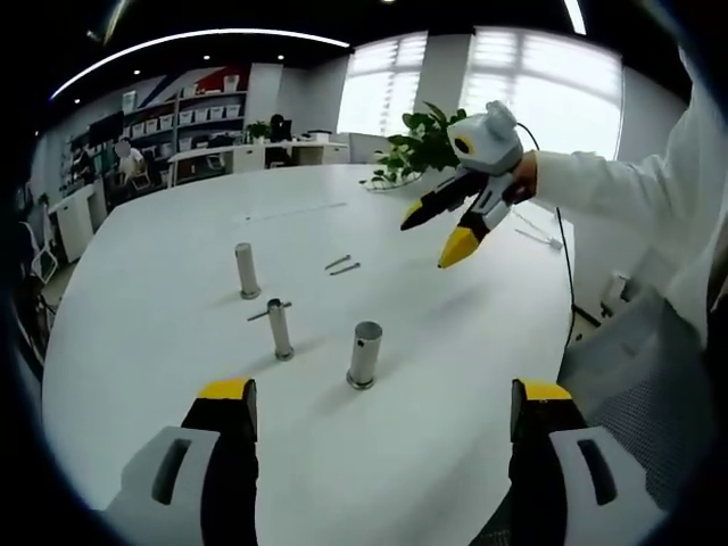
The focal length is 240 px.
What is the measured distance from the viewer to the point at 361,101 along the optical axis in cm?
318.5

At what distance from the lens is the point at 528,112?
5.279 feet

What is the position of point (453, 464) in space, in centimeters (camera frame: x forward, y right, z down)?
(14.0, 5.8, 14.8)

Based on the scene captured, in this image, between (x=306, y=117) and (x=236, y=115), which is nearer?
(x=236, y=115)

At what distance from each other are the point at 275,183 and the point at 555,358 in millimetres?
859

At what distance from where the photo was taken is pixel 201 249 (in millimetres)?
326

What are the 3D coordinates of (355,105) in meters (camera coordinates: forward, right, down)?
(3.298, -0.410, -2.899)

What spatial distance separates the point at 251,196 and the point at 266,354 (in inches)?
21.24

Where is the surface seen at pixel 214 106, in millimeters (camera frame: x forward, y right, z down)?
(3035, -3335, -3439)

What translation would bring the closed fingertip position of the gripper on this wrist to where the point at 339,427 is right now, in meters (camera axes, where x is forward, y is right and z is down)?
(0.044, -0.035, 0.059)

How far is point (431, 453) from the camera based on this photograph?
0.15 meters

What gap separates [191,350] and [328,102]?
16.375 feet

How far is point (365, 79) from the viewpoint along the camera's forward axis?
296.6 cm

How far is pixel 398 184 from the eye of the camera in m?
0.83

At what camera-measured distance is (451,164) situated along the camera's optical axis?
72.1 centimetres

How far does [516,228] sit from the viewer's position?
738 mm

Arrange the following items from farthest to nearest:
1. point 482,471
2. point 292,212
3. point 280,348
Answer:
point 292,212, point 280,348, point 482,471

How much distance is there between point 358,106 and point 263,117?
2.32 meters

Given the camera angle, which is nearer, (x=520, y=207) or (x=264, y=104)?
(x=520, y=207)

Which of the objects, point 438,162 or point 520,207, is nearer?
point 438,162

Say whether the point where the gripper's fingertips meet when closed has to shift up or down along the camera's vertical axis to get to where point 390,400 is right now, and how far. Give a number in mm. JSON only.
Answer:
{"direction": "down", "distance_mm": 48}

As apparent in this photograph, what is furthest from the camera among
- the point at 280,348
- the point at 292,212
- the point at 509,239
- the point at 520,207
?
the point at 520,207

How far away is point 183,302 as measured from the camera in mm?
226

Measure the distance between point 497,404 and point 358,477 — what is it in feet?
0.48

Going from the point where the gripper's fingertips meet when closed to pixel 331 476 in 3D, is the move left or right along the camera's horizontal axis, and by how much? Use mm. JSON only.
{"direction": "left", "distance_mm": 38}

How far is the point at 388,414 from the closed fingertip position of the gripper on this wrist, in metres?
0.08

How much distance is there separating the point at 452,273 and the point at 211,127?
5477 mm
